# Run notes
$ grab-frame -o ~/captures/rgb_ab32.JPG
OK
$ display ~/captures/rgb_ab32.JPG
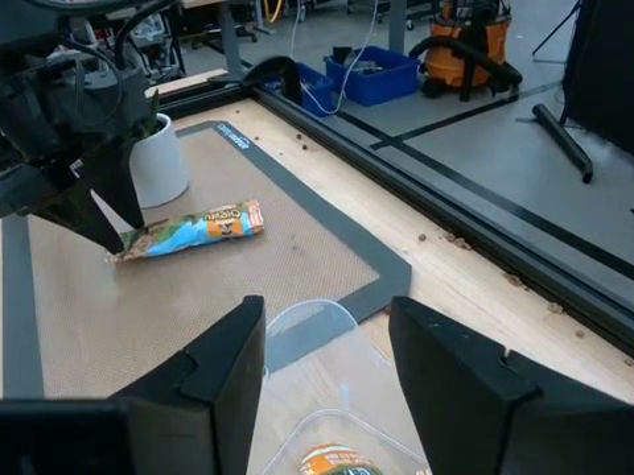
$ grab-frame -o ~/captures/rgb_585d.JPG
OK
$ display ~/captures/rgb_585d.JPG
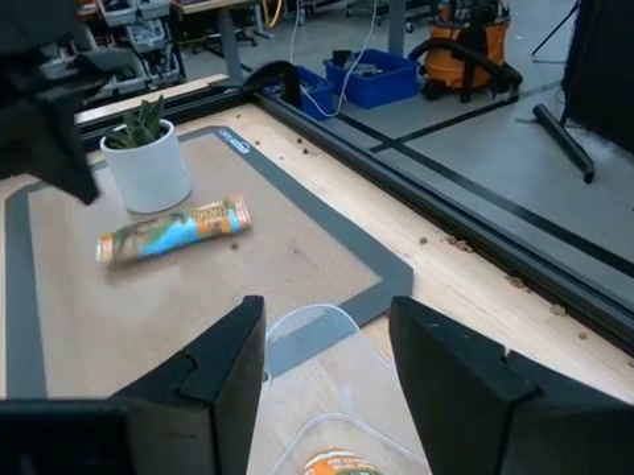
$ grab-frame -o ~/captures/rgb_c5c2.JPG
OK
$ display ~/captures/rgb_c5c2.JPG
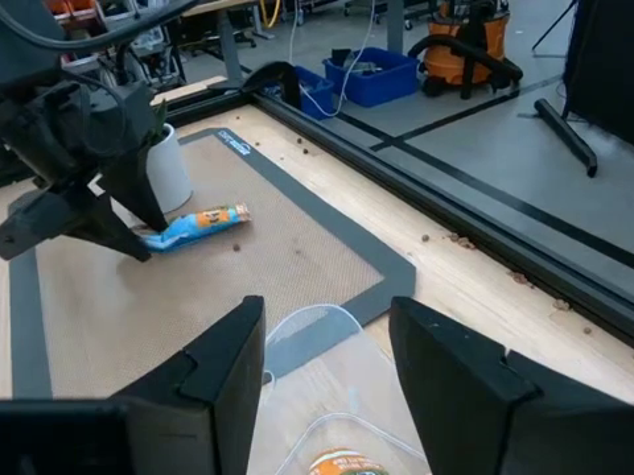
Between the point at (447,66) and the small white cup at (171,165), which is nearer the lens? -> The small white cup at (171,165), I think.
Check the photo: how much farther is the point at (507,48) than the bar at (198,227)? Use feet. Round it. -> Around 10 feet, I think.
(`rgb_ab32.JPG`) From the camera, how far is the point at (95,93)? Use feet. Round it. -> The point at (95,93) sits about 1 foot away.
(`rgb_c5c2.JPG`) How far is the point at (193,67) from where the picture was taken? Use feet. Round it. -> It's about 11 feet away.
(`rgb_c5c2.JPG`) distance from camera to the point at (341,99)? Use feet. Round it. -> Somewhere near 9 feet.
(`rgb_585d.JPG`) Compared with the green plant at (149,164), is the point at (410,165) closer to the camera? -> nope
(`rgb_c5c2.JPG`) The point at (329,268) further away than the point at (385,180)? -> nope
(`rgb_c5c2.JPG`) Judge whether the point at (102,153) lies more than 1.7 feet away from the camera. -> nope
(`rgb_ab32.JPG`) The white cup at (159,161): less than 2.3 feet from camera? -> yep
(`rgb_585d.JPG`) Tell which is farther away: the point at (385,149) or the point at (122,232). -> The point at (385,149) lies farther out.
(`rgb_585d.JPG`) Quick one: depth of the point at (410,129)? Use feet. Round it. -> Roughly 8 feet from the viewpoint.
